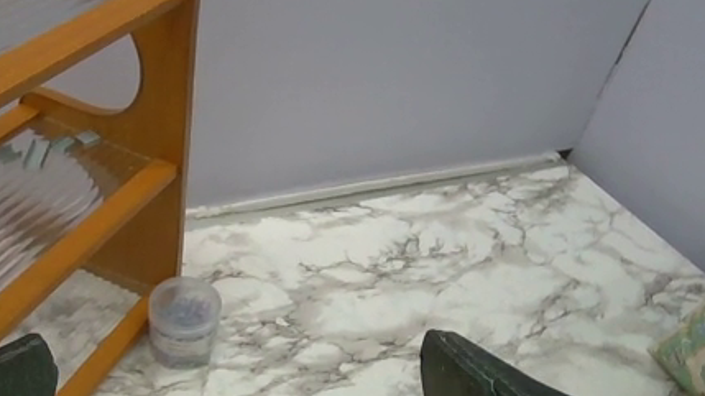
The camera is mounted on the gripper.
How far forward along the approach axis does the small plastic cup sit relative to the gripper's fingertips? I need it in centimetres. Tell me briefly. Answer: Around 23.0 cm to go.
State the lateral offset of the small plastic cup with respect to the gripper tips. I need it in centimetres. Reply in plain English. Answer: 5.9 cm left to line up with the small plastic cup.
